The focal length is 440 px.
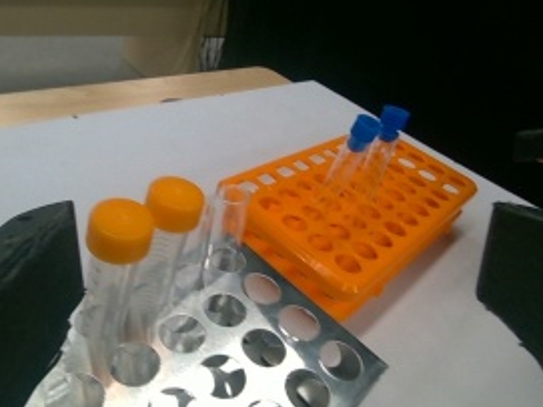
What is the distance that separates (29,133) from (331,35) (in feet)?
3.85

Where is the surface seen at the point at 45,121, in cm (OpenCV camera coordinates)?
(-23.6, -8.6, 43.4)

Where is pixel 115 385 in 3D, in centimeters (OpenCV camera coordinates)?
(-5.4, 6.3, 14.4)

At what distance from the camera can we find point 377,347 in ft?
0.97

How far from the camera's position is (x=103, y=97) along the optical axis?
51.1cm

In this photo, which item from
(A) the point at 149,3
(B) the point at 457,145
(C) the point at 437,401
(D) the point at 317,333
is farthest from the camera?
(A) the point at 149,3

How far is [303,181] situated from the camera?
1.133 feet

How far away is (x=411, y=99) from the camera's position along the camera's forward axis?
48.65 inches

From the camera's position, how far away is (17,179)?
322 millimetres

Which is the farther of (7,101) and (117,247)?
(7,101)

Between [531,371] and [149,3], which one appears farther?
[149,3]

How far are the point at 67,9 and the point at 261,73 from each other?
112.7 cm

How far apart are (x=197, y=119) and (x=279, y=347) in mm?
355

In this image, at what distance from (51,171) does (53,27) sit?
1.41 metres

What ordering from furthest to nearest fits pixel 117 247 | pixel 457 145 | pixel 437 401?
pixel 457 145
pixel 437 401
pixel 117 247

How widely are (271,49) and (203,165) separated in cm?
121.1

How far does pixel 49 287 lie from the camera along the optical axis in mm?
73

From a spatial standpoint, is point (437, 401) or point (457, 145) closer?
point (437, 401)

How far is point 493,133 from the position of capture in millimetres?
1101

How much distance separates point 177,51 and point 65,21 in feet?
1.71

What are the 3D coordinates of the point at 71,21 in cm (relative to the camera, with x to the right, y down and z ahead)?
(-71.9, -65.5, 150.9)

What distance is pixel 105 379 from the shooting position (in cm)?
14.5

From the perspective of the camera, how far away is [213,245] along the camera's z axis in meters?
0.20
